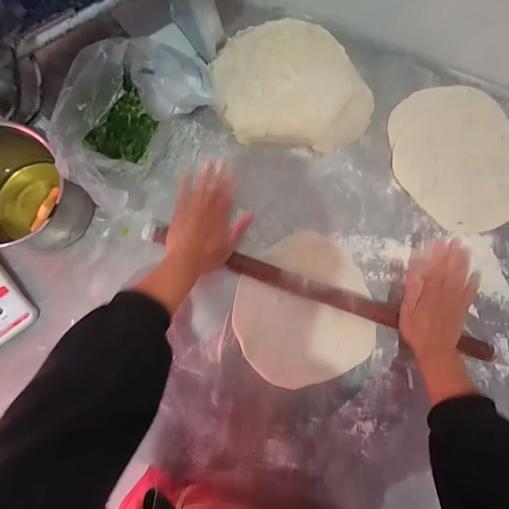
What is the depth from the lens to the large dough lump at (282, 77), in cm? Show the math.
Edge pixels: (215, 89), (370, 90)
Physical size across the line of sight ≈ 25.5 cm
Size in pixels = √((370 - 215)² + (90 - 89)²) = 155 px
Focal length ≈ 290 px
Distance = focal length × physical size / size in pixels = 290 × 25.5 / 155 = 47.7 cm
